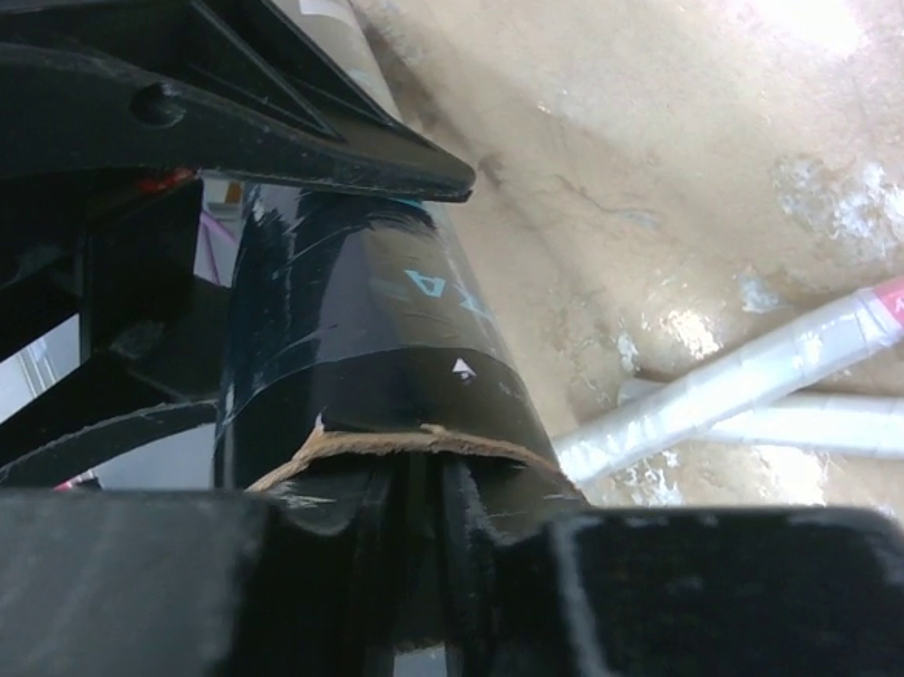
Along the line the hand is pointing, how far ahead of the fingertips does the tube located at (853, 326) lie? Answer: Approx. 6.5 centimetres.
For the next grasp on the tube located at (853, 326), shift left or shift right? Answer: I'm going with right.
